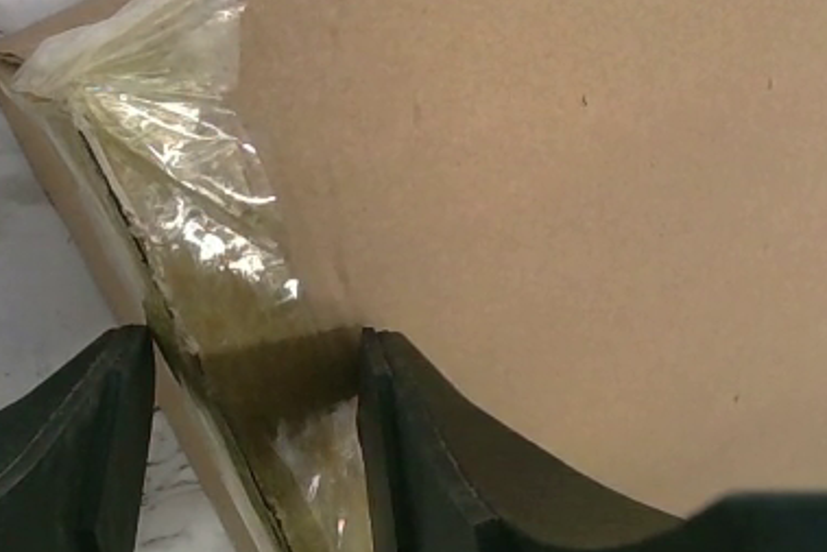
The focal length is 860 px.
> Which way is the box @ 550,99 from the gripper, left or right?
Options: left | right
right
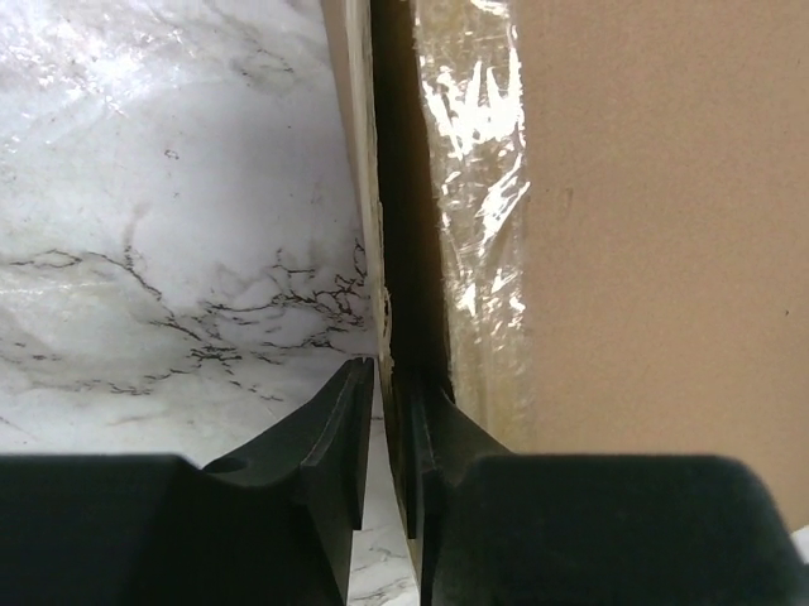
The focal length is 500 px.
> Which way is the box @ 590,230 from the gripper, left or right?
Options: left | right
right
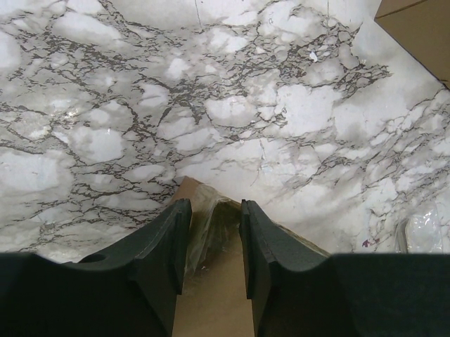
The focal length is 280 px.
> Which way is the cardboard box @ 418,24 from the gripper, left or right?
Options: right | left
right
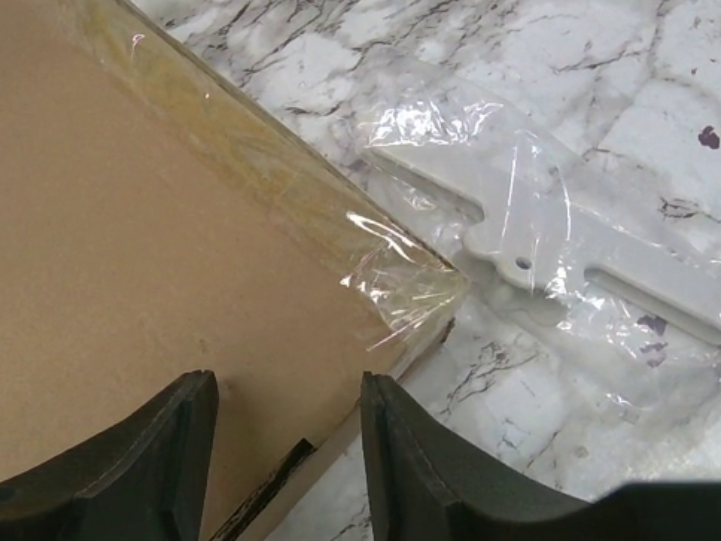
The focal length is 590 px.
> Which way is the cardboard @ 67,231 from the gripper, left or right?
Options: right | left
left
